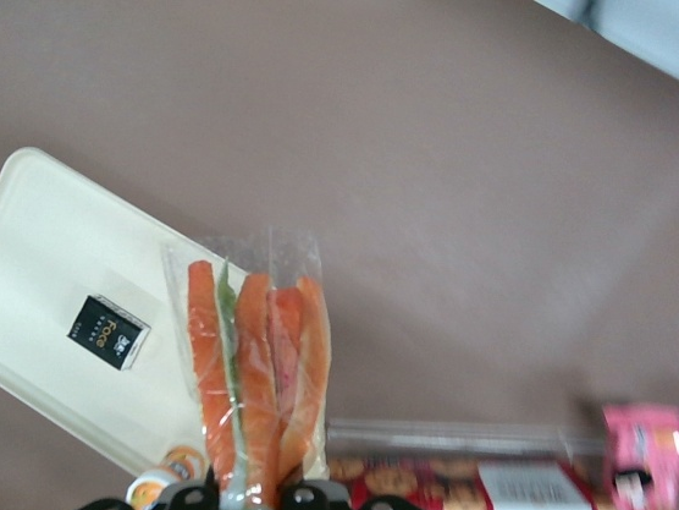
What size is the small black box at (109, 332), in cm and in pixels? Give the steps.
Actual span ≈ 7.3 cm
Edge pixels: (80, 314), (137, 349)
Span in the image = √((137 − 80)² + (349 − 314)²) = 67 px
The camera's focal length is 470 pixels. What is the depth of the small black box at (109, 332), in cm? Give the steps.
Distance from the camera = focal length × actual span / span in the image = 470 × 7.3 / 67 = 51.2 cm
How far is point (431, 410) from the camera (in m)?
0.49
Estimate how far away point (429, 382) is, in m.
0.48
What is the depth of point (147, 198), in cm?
51.9
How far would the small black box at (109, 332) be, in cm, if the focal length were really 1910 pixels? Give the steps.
Distance from the camera = focal length × actual span / span in the image = 1910 × 7.3 / 67 = 208.1 cm
